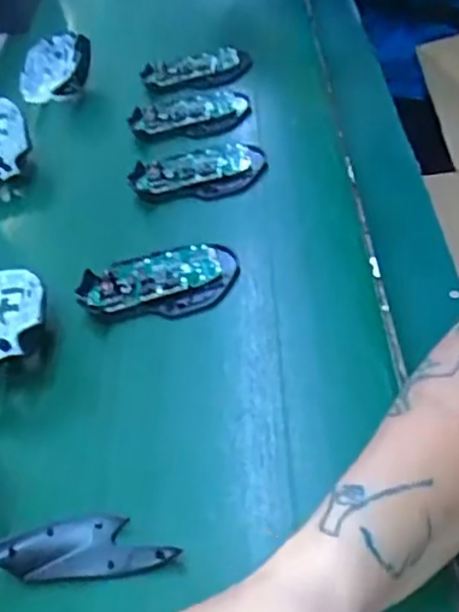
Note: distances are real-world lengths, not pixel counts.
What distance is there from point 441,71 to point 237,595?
719 millimetres

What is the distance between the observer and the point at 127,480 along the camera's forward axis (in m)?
0.397

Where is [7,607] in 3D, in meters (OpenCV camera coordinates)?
(-0.114, 0.156, 0.346)

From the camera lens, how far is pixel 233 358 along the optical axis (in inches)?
17.74

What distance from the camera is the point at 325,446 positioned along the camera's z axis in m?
0.391

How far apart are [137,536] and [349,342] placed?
18.3cm

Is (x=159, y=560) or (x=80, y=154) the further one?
(x=80, y=154)

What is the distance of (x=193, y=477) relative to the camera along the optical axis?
1.295 feet

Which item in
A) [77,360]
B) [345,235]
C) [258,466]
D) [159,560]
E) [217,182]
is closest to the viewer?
[159,560]

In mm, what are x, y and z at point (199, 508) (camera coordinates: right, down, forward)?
(-17, 112, 377)

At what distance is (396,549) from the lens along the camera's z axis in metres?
0.257

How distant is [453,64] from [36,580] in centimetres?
71.9

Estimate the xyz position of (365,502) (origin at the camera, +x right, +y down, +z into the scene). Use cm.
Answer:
(5.2, 7.5, 26.3)

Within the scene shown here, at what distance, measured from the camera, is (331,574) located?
0.786 ft

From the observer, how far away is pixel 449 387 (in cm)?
30.9

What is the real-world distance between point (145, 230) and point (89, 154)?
170 mm

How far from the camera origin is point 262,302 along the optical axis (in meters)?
0.484

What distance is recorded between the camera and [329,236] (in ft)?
1.749

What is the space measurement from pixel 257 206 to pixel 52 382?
22.2 centimetres

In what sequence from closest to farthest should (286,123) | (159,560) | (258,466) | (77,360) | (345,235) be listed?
(159,560)
(258,466)
(77,360)
(345,235)
(286,123)

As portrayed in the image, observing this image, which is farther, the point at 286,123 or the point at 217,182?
the point at 286,123

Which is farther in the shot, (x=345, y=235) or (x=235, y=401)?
(x=345, y=235)

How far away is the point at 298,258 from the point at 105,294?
145 mm
